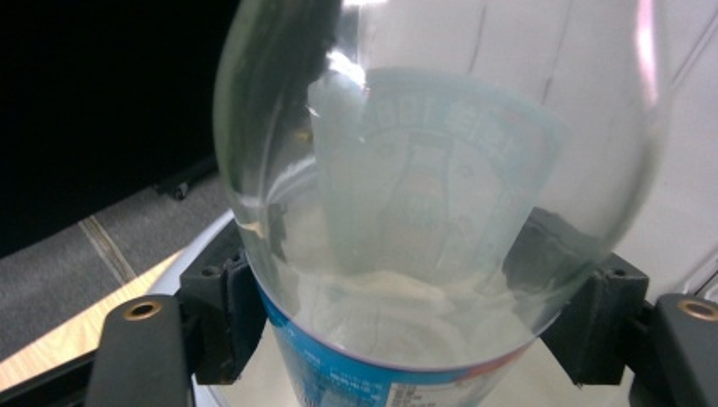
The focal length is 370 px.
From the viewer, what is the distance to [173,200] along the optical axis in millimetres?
1353

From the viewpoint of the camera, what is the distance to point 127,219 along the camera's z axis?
4.211ft

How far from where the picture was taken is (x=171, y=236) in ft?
4.123

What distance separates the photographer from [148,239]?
1.238m

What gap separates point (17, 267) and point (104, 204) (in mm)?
325

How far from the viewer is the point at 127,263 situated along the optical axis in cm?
117.7

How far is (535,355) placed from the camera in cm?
36.4

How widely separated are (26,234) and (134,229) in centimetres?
27.8

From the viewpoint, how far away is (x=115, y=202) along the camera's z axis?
46.94 inches

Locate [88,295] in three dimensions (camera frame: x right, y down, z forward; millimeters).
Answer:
(-817, 281, 1107)

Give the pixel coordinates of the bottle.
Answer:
(432, 211)

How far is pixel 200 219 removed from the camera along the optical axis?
4.316 feet

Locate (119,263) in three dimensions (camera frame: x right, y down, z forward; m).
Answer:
(-0.768, 0.194, 1.176)
